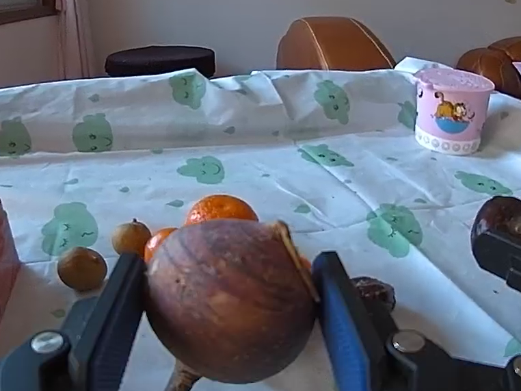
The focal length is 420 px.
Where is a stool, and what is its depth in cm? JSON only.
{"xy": [150, 59], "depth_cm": 204.8}
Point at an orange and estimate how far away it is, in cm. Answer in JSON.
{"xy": [219, 205], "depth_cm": 26.0}
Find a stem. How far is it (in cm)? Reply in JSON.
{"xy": [180, 383], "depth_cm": 11.0}
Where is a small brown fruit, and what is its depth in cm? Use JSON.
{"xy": [82, 269], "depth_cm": 22.0}
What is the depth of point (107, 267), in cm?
24.5
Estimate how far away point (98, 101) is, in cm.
44.8
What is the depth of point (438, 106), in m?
0.422
